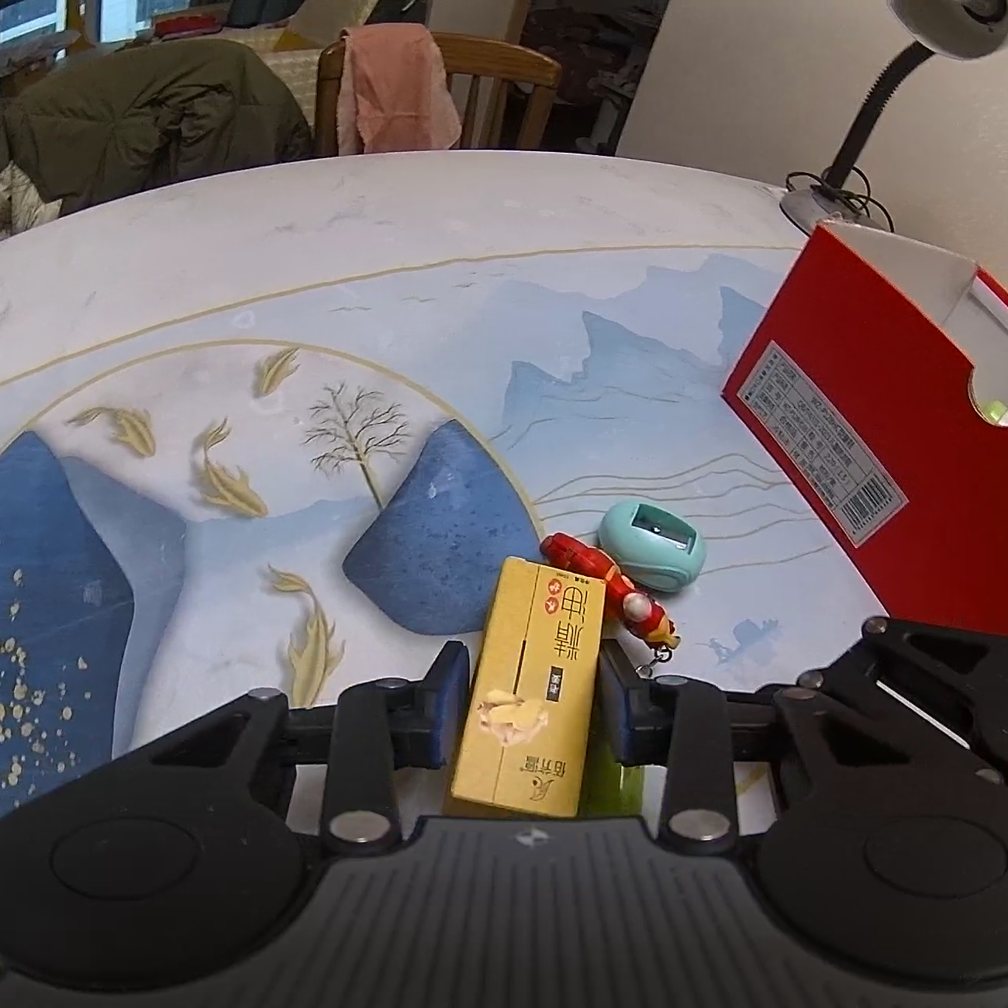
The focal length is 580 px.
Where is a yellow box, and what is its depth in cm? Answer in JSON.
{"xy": [545, 621], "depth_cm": 15.0}
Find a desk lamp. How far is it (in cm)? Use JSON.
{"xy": [854, 141], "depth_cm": 49.7}
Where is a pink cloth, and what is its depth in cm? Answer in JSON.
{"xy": [398, 94], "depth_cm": 77.2}
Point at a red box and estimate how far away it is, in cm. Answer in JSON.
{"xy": [925, 481], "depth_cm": 20.4}
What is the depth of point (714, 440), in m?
0.273
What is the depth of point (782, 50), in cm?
67.0
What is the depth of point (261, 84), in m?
0.692
